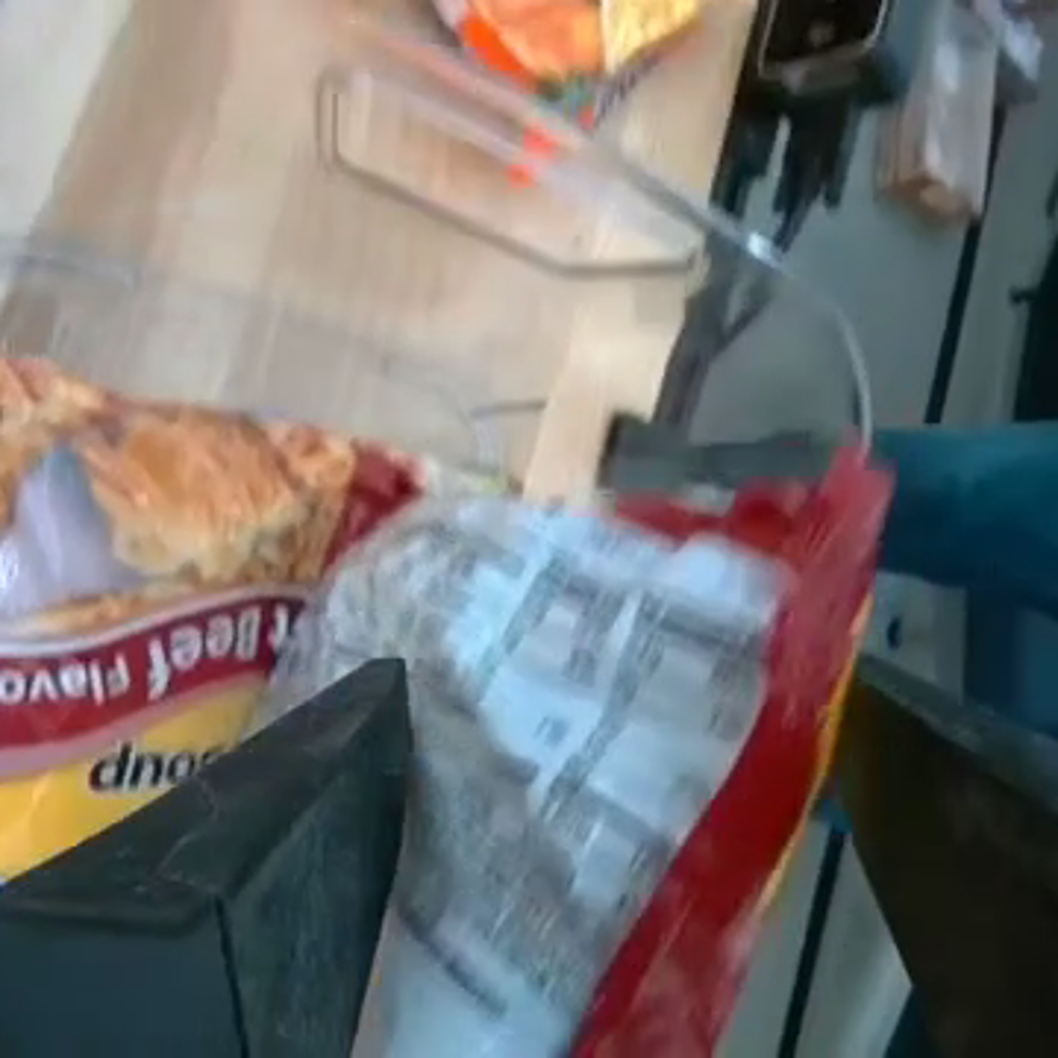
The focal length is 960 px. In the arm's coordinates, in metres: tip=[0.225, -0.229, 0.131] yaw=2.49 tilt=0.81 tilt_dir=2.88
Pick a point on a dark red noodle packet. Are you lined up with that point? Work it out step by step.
Dark red noodle packet: pixel (583, 662)
Going straight down, the gripper lands at: (258, 621)
Gap right in the image: about -0.011 m (measured in the arm's xy plane; from this camera angle, the point appears right of the landing spot)
Gap up in the image: about 0.007 m (measured in the arm's xy plane; from this camera angle, the point appears below the landing spot)
Image right, in the arm's axes = (cos(yaw), sin(yaw)) = (cos(2.49), sin(2.49)) = (-0.795, 0.606)
Image up, in the arm's axes = (-sin(yaw), cos(yaw)) = (-0.606, -0.795)
Move = gap right * image right + gap up * image up = -0.011 * (-0.795, 0.606) + 0.007 * (-0.606, -0.795) = (0.005, -0.012) m
New position = tip + move = (0.225, -0.229) + (0.005, -0.012) = (0.230, -0.241) m
Length of the move = sqrt(0.005^2 + (-0.012)^2) = 0.013 m
Lined up (within 0.02 m)? 0.013 < 0.02, so yes
